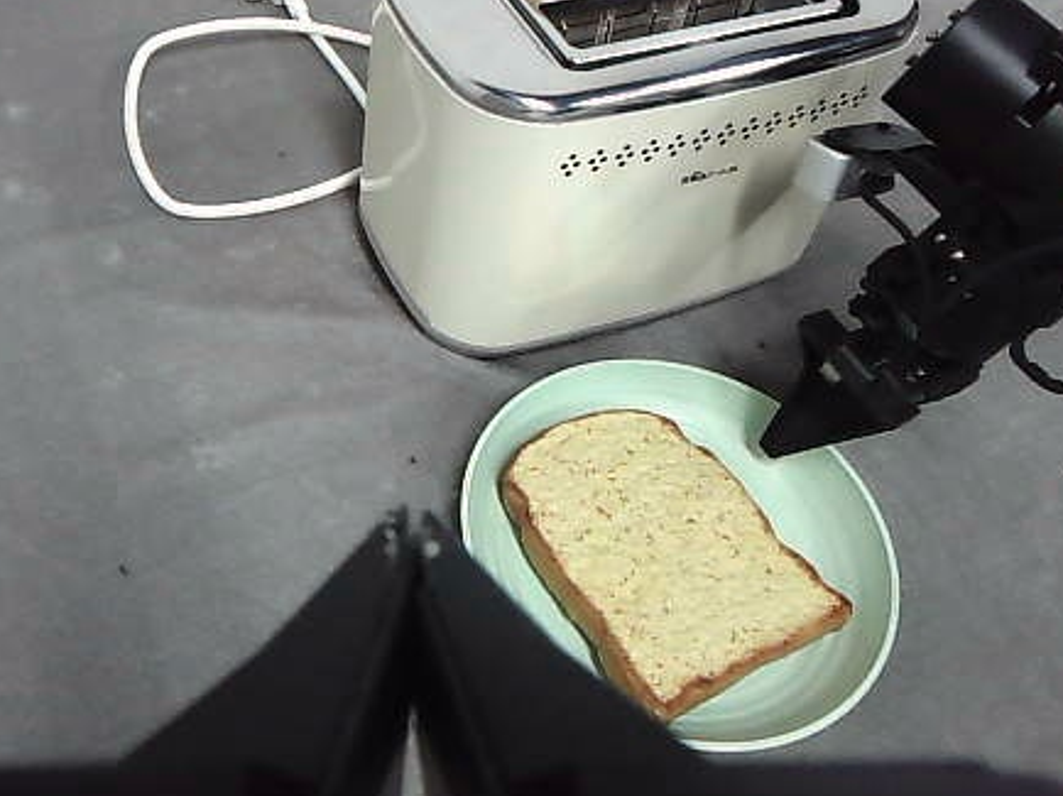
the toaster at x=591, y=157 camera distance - 48.1 cm
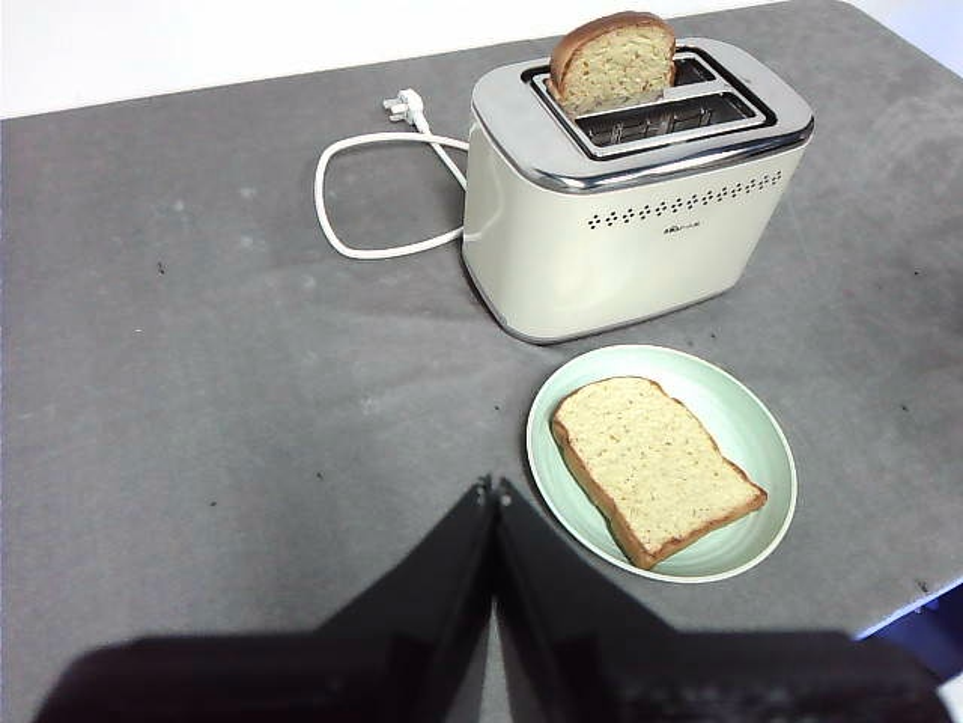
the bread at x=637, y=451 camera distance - 49.6 cm
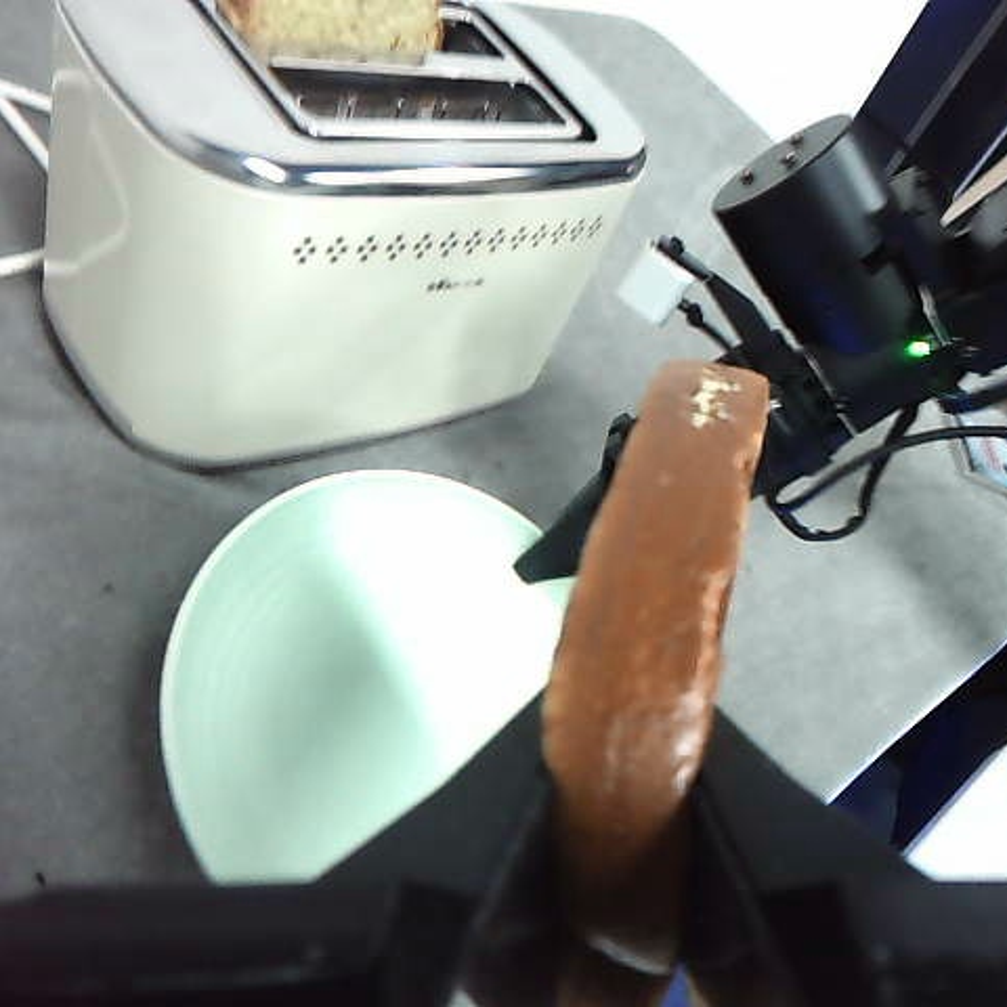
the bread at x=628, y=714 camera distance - 9.0 cm
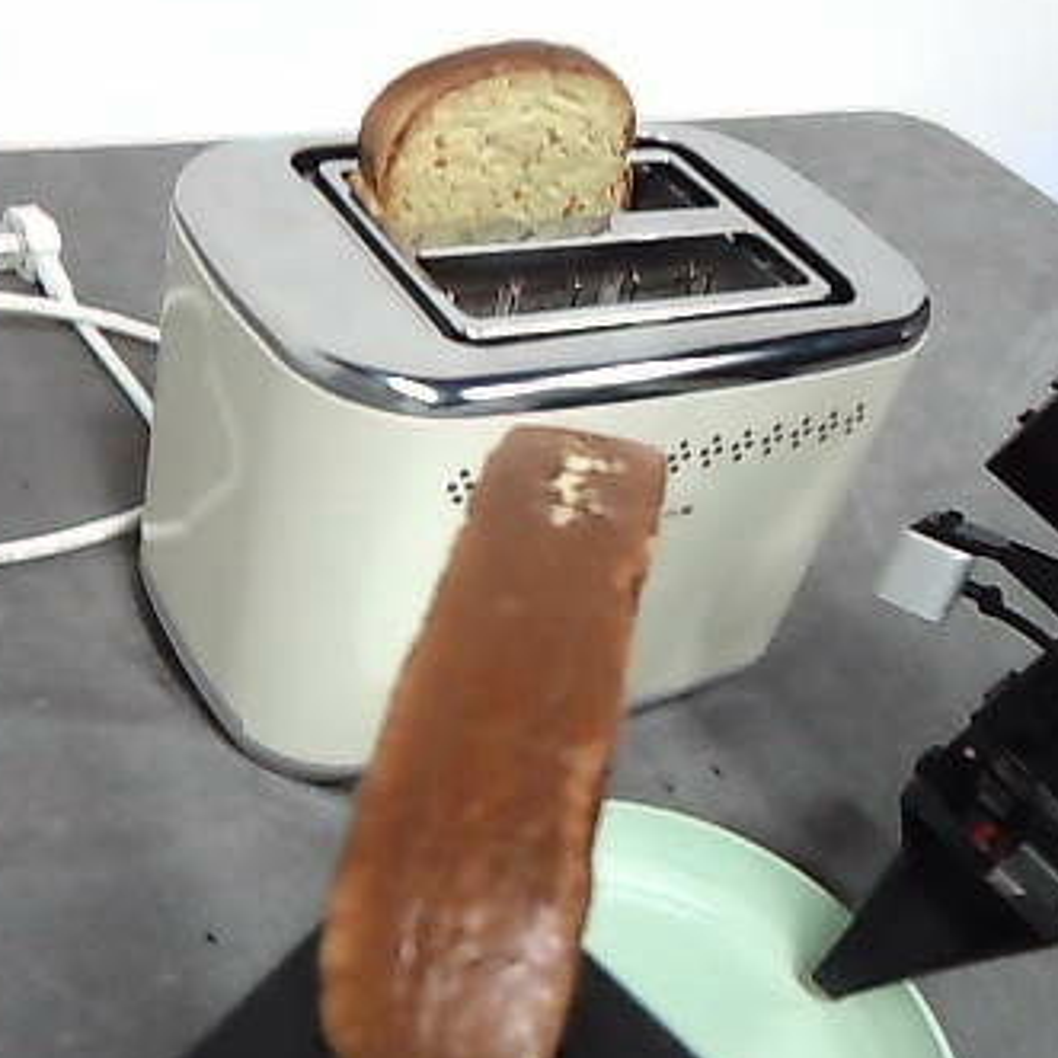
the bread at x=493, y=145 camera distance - 46.9 cm
